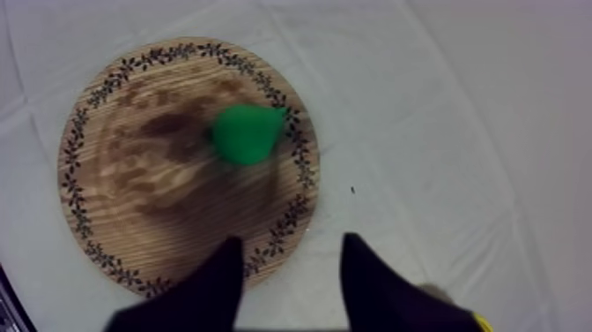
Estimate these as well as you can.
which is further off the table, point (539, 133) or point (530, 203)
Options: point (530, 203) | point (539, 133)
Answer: point (539, 133)
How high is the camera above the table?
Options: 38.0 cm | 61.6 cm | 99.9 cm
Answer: 38.0 cm
